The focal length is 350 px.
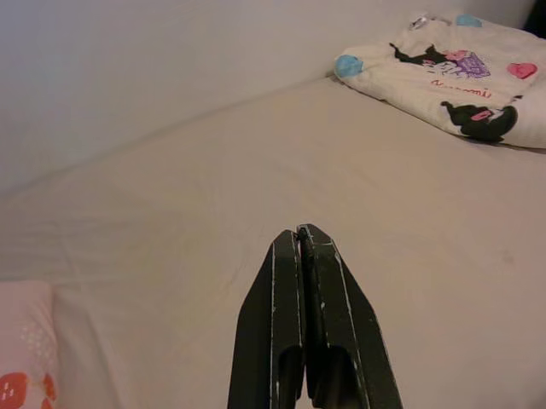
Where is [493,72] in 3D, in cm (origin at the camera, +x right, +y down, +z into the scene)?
(63.2, -38.2, 102.0)

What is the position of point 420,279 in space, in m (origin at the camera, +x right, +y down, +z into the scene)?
(0.218, 0.114, 0.533)

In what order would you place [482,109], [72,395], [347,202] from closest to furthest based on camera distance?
1. [72,395]
2. [347,202]
3. [482,109]

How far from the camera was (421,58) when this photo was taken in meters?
1.096

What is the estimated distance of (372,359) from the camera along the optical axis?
6.5cm

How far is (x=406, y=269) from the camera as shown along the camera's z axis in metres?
0.547

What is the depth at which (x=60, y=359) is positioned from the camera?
0.509 m

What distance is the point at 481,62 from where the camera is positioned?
1.062 m

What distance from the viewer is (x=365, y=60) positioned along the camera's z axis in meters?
1.029

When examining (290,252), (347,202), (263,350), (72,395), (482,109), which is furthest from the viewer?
(482,109)

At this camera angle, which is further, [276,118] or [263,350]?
[276,118]

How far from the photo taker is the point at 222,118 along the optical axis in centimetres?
91.9

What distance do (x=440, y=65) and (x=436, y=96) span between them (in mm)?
257

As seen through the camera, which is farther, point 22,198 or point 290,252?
point 22,198

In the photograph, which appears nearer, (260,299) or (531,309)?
(260,299)

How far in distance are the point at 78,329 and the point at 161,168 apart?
37.2cm

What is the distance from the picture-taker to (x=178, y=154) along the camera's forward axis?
0.819 metres

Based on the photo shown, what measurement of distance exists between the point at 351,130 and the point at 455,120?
244 millimetres

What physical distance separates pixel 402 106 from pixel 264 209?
1.636ft

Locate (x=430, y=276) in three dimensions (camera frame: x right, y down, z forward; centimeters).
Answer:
(23.6, 11.0, 53.7)

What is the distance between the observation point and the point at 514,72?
1020mm

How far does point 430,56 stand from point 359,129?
1.554 ft
